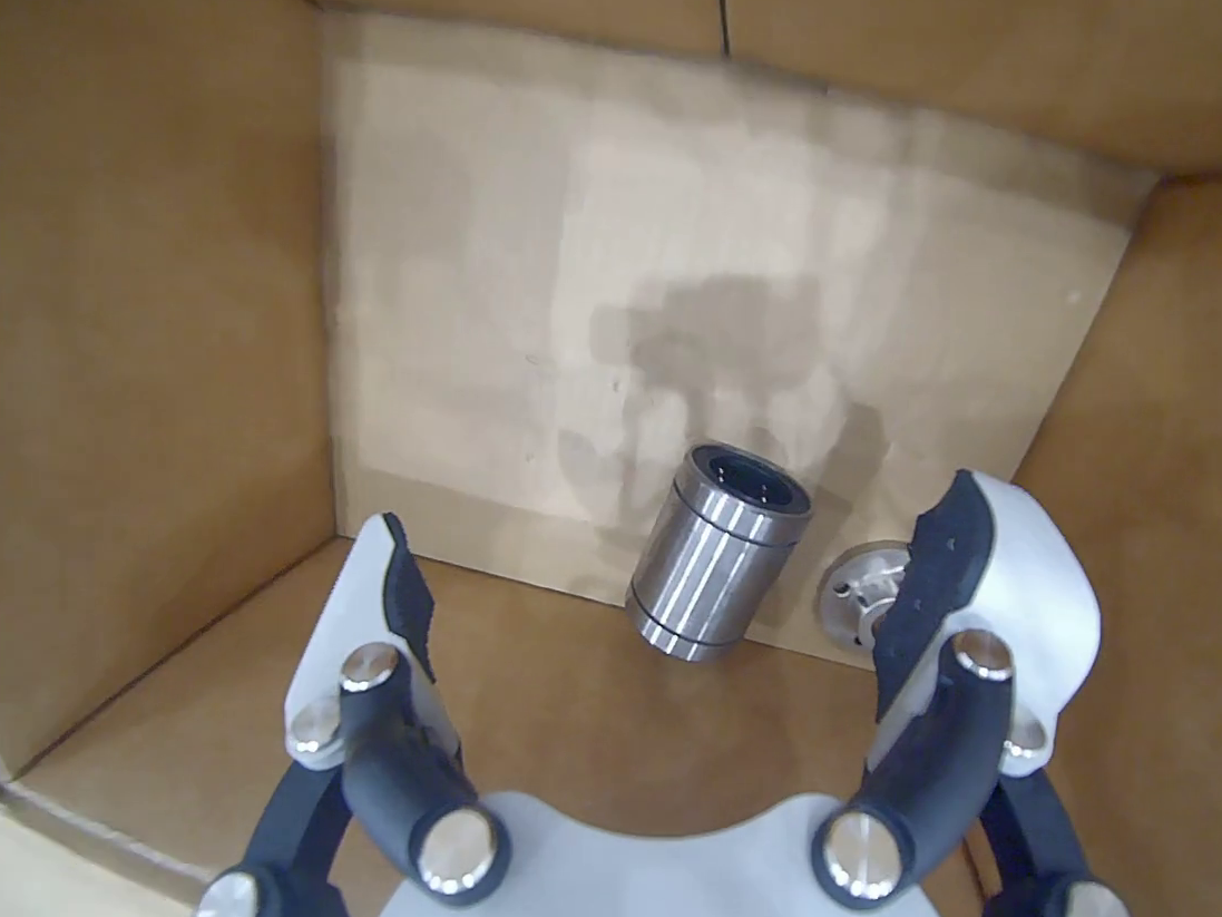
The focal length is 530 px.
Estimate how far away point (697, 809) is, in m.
0.17
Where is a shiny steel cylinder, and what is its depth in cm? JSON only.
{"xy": [715, 556], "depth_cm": 17.0}
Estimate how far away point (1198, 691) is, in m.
0.11
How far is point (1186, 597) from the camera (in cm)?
12.1
